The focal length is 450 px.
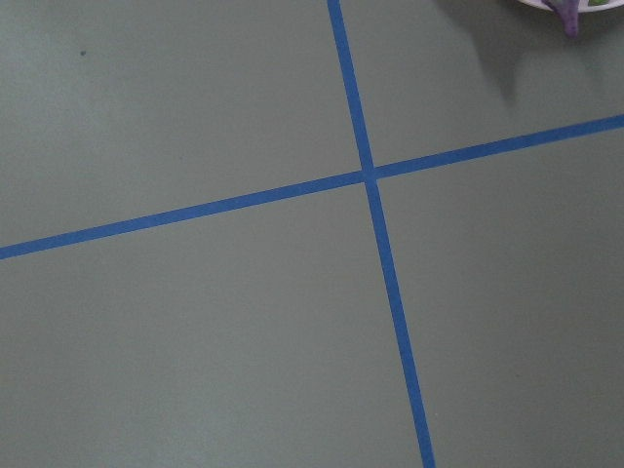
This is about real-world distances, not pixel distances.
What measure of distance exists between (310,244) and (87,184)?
0.659 ft

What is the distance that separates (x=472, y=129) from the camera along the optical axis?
0.366 metres

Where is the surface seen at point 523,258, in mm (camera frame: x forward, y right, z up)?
(365, 170, -18)

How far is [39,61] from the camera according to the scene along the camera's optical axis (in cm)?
39.4

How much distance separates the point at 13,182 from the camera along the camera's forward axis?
1.305ft

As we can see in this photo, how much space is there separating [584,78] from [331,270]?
0.253m

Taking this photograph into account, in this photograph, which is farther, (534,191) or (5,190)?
(5,190)

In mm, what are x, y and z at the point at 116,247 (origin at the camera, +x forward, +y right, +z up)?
(391, -169, -10)

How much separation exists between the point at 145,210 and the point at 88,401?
0.576ft

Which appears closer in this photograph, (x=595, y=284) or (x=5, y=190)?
(x=595, y=284)

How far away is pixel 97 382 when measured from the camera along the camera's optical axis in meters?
0.395

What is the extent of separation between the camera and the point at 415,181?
37.0cm

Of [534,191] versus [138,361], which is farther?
[138,361]

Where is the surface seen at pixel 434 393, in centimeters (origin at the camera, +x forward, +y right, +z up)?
(37.2, 10.1, -13.0)

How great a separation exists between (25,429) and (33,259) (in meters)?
0.152

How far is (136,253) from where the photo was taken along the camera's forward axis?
1.278 ft

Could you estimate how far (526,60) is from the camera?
0.361m

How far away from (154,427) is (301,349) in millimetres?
146

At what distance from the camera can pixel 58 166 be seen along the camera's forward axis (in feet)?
1.293

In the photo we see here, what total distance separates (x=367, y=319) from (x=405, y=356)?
0.043 m

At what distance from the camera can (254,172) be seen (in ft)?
1.249
